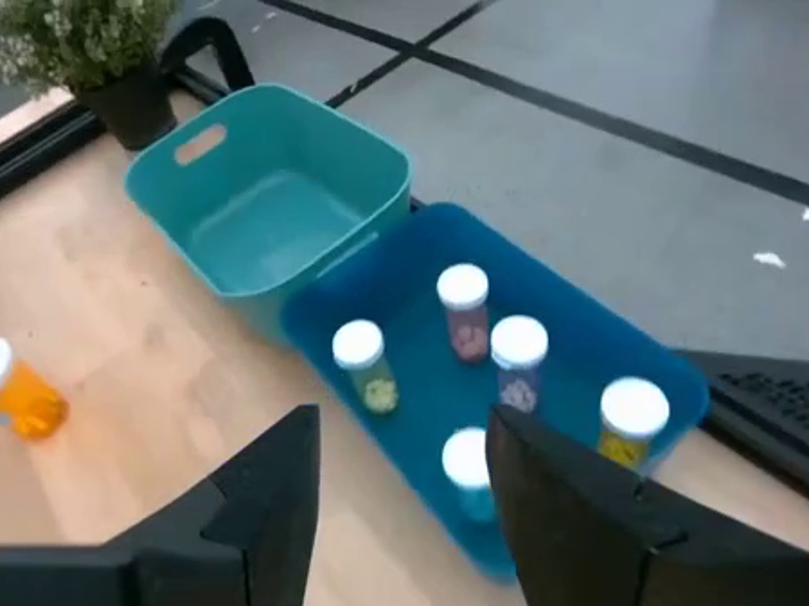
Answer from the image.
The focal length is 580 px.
If a visual-servo error is the white cap located at [516, 333]'s pixel position minus the bottle located at [356, 342]'s, does the x part of that error point right or left?
right
If the arm picks up the white cap located at [516, 333] and sets it down on the bottle located at [356, 342], is its sideways motion in the image leftward?
yes
